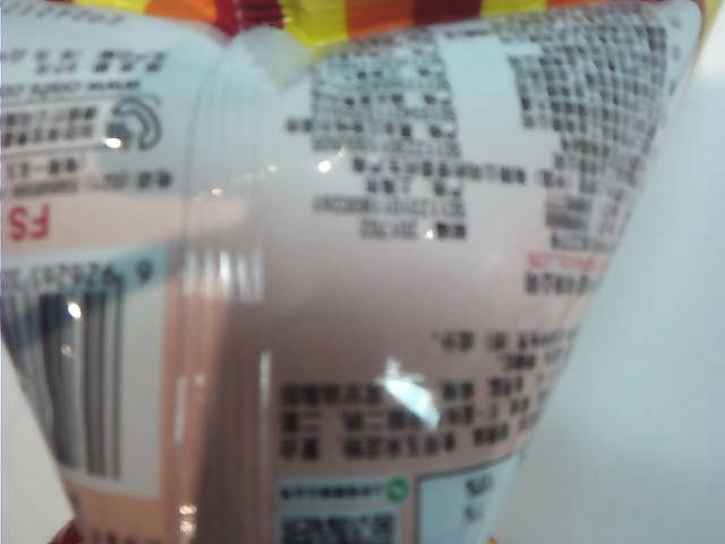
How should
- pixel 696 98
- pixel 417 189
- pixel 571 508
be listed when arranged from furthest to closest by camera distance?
1. pixel 571 508
2. pixel 696 98
3. pixel 417 189

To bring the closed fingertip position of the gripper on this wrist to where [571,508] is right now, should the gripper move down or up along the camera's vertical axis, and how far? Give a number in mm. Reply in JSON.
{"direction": "down", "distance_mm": 26}

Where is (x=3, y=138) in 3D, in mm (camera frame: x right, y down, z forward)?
(-47, -17, 67)

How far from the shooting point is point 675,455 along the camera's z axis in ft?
0.419

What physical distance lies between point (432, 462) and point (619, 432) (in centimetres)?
9.3

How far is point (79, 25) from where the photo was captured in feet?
0.250

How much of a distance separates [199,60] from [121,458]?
53mm

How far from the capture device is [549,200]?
0.066 meters

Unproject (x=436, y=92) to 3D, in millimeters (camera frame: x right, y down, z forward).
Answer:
(9, -23, 67)

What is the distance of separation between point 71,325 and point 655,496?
0.138 meters

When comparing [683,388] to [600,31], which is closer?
[600,31]

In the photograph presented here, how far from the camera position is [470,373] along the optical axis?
0.061 meters

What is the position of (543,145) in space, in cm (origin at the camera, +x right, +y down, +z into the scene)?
(2.2, -1.6, 6.6)

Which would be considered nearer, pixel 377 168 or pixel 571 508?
pixel 377 168

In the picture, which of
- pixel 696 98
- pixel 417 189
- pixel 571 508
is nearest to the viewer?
pixel 417 189

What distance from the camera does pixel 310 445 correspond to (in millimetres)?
58

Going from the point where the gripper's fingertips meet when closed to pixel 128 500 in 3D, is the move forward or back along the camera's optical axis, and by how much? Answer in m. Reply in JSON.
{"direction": "back", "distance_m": 0.034}

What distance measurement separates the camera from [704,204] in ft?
0.393

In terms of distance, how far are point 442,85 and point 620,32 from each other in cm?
3.0

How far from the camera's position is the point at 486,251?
0.201ft

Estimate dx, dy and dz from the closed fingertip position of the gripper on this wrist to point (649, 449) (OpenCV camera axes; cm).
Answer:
(7.9, 0.8, 3.4)

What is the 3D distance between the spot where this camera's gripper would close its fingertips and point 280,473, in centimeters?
4.0

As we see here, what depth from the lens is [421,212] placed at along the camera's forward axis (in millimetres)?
60

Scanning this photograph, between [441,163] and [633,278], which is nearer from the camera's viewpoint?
[441,163]

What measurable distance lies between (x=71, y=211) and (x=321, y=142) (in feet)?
0.103

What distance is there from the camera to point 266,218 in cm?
5.9

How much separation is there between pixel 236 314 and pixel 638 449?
117 mm
